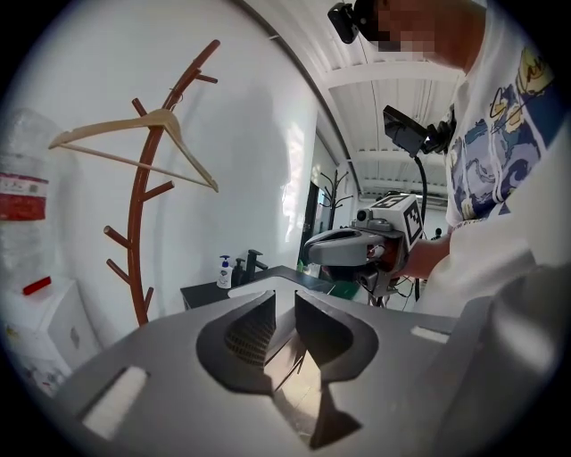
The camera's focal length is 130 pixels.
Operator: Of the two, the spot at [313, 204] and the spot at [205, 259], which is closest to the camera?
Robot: The spot at [205, 259]
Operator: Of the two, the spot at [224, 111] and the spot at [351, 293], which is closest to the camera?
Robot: The spot at [224, 111]
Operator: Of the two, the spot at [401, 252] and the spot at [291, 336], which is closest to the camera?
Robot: The spot at [401, 252]
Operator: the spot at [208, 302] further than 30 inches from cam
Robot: No
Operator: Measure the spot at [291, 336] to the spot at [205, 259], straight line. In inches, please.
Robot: About 20.7 inches
